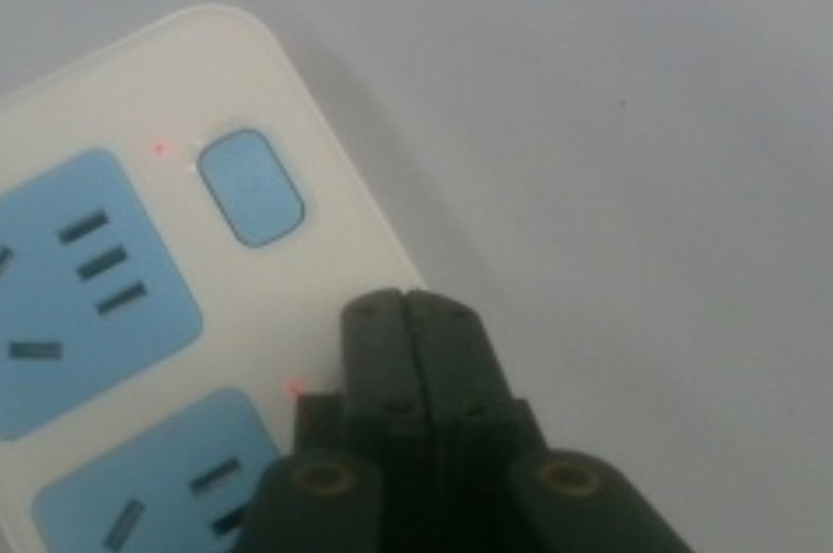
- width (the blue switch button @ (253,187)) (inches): 0.5
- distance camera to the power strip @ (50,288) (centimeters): 11.3
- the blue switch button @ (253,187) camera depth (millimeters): 117
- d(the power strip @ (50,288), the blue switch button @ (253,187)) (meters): 0.034
